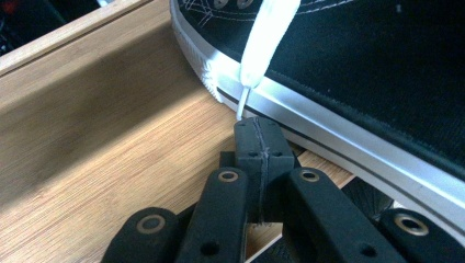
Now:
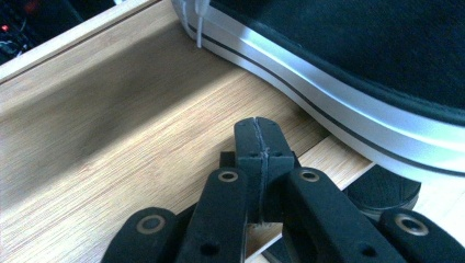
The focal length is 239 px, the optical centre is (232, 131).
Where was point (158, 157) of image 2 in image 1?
[117, 183]
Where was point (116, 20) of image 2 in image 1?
[83, 32]
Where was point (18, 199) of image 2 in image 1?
out of view
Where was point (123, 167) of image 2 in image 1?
[80, 193]
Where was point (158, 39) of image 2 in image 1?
[126, 54]
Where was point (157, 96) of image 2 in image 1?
[120, 116]
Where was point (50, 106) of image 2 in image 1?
[7, 125]
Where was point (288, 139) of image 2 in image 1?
hidden
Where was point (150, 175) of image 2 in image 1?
[107, 204]
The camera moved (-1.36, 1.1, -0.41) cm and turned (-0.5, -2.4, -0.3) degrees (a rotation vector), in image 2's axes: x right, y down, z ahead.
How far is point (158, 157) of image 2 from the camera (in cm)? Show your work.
In image 1: (117, 183)
Lens distortion: small
Without the rotation = (117, 183) rotated by (0.5, 2.4, 0.3) degrees = (129, 179)
Shift in x = 129 - 158 = -29 px
Pixels from centre = 129 - 232 = -103 px
Depth = (focal length * move right - pixels from centre * move ahead) / shift = (239 * (-1.36) - (-103) * (-0.41)) / (-29) = (-325.04 - 42.23) / (-29) = -367.27 / (-29) = 12.7 cm
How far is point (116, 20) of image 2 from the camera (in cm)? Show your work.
In image 1: (83, 32)
Lens distortion: small
Without the rotation = (83, 32) rotated by (0.5, 2.4, 0.3) degrees = (97, 31)
Shift in x = 97 - 116 = -19 px
Pixels from centre = 97 - 232 = -135 px
Depth = (focal length * move right - pixels from centre * move ahead) / shift = (239 * (-1.36) - (-135) * (-0.41)) / (-19) = (-325.04 - 55.35) / (-19) = -380.39 / (-19) = 20.0 cm
